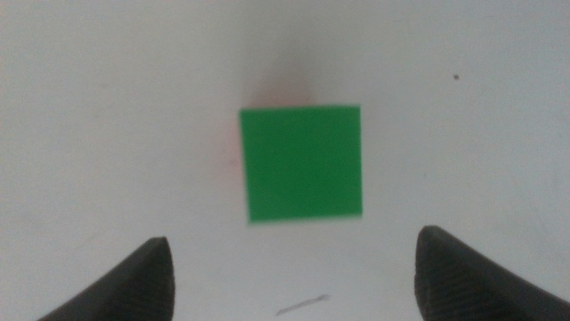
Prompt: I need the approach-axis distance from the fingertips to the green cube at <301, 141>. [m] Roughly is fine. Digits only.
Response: 0.05

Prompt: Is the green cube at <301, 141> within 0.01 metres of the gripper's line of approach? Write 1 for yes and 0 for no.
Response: 0

